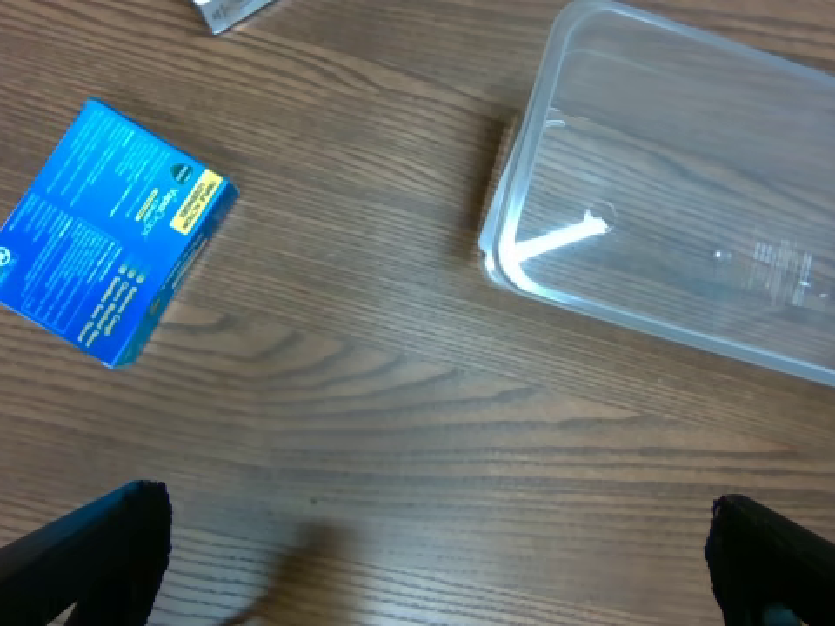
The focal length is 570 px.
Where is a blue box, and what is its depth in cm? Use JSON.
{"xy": [115, 218], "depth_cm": 28.1}
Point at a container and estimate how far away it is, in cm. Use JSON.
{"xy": [715, 174], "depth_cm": 35.1}
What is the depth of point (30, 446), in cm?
30.1
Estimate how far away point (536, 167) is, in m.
0.337
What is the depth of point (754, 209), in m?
0.354
